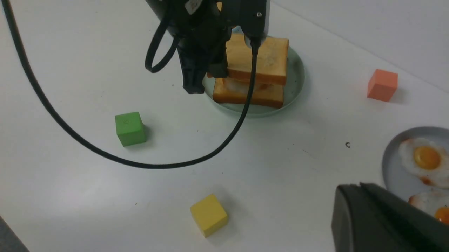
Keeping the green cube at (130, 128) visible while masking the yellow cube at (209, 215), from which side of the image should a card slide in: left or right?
right

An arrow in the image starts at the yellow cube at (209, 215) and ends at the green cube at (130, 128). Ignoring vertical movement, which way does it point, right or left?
left

